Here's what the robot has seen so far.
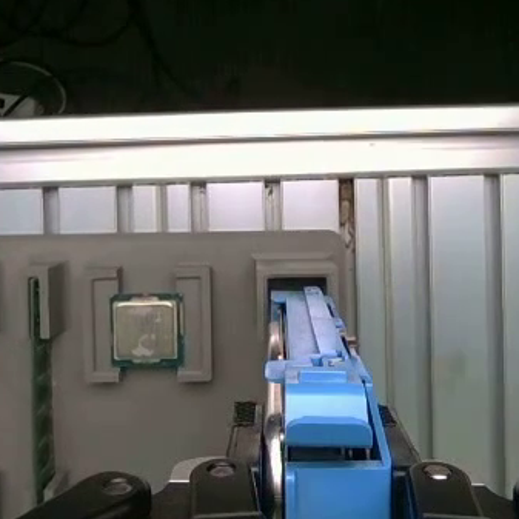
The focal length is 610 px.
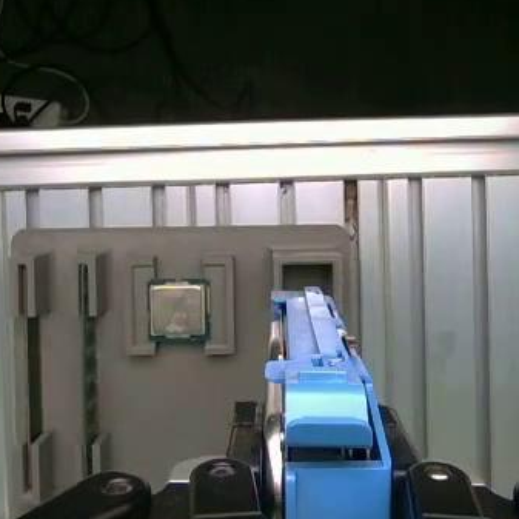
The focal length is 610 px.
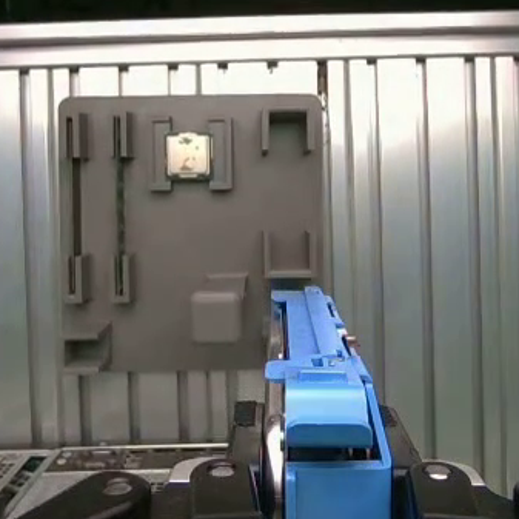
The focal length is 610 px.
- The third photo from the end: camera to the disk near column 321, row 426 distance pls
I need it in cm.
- 12.1 cm.
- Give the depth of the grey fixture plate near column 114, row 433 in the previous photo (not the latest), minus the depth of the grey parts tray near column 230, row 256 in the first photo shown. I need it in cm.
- 4.8 cm.
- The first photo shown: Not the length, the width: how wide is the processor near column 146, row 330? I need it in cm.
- 3.6 cm.
